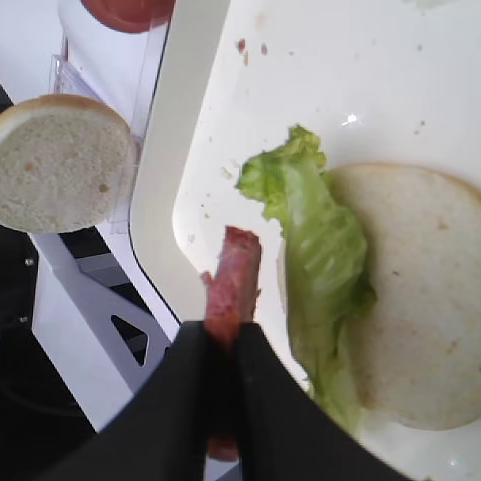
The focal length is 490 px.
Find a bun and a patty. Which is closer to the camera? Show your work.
Bun: pixel (435, 300), depth ≈ 14.9 cm
Patty: pixel (232, 281), depth ≈ 11.5 cm
Compare the depths: 11.5 < 14.9
Closer: patty
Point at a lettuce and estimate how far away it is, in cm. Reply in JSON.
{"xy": [318, 271], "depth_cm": 14.9}
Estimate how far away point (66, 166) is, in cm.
28.1
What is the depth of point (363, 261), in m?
0.158
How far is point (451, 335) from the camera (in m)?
0.147
